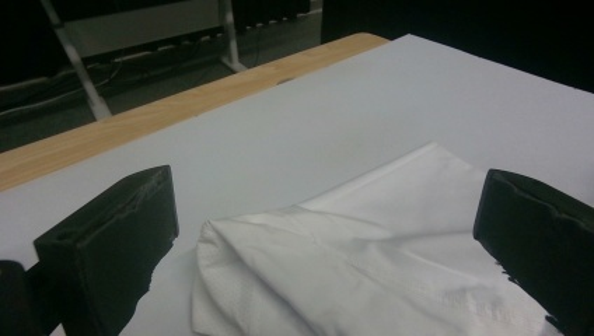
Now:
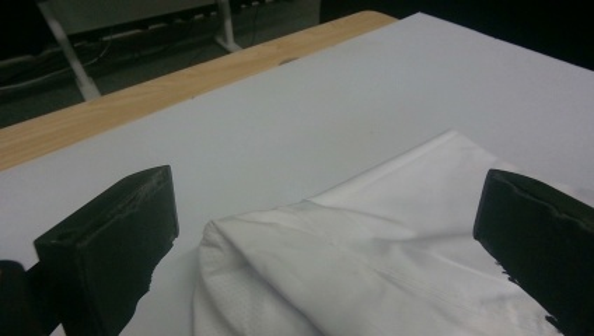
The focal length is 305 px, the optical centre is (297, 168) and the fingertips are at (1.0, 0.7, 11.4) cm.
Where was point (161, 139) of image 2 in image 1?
[167, 153]
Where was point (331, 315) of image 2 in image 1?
[311, 303]
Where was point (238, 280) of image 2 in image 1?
[231, 272]
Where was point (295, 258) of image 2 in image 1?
[281, 253]
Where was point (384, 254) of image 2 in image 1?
[361, 251]
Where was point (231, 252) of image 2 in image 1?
[225, 248]
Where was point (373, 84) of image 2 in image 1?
[362, 101]
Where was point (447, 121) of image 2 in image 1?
[431, 134]
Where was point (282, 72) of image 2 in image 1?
[279, 91]
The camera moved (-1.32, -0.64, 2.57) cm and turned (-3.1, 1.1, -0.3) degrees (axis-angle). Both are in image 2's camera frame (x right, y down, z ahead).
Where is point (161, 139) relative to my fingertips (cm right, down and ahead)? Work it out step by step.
Match in image 1: (167, 153)
Lens distortion: small
Corrected for the turn = (167, 153) rotated by (3.1, -1.1, 0.3) degrees = (160, 135)
Shift in y = 135 - 139 = -4 px, too small to triangulate
Estimated depth: about 26.2 cm
Right of the camera = (x - centre x) * depth / focal length = (161 - 297) * 26.2 / 305 = -11.7 cm
Down from the camera = (y - centre y) * depth / focal length = (139 - 168) * 26.2 / 305 = -2.5 cm
From the fingertips = (right, down, depth) - fingertips = (-11.7, -2.5, 26.2) - (1.0, 0.7, 11.4) = (-12.7, -3.2, 14.8) cm
Would closing now pinch that exact spot? no
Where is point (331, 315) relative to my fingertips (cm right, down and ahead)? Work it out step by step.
Match in image 1: (311, 303)
Lens distortion: small
Corrected for the turn = (311, 303) rotated by (3.1, -1.1, 0.3) degrees = (304, 284)
Shift in y = 284 - 315 = -31 px
Pixels from centre = 284 - 168 = 116 px
Depth = (focal length * move down - pixels from centre * move ahead) / shift = (305 * (-0.64) - 116 * 2.57) / (-31) = (-195.2 - 298.12) / (-31) = -493.32 / (-31) = 15.9 cm
Right of the camera = (x - centre x) * depth / focal length = (331 - 297) * 15.9 / 305 = 1.8 cm
Down from the camera = (y - centre y) * depth / focal length = (315 - 168) * 15.9 / 305 = 7.7 cm
From the fingertips = (right, down, depth) - fingertips = (1.8, 7.7, 15.9) - (1.0, 0.7, 11.4) = (0.8, 7.0, 4.5) cm
Would closing now pinch that exact spot? no
